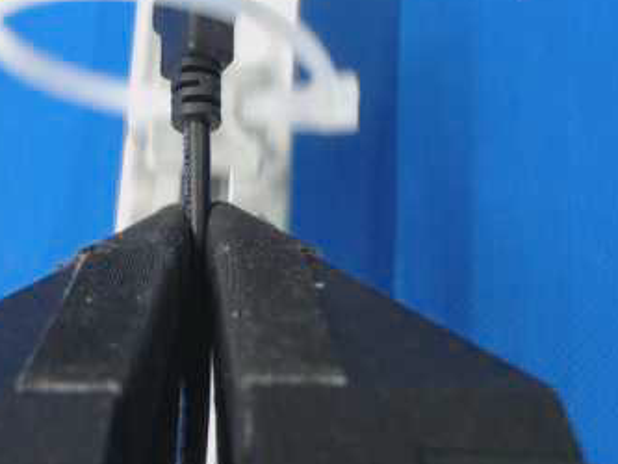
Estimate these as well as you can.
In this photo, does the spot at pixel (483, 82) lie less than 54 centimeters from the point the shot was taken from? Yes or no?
Yes
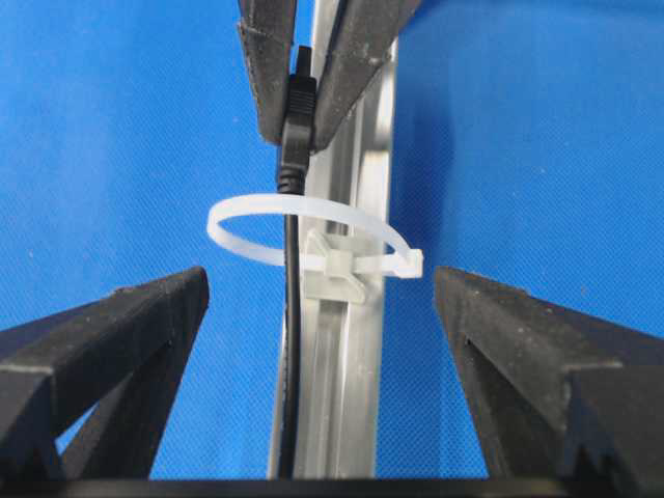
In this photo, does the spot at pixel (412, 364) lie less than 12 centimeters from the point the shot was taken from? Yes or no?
No
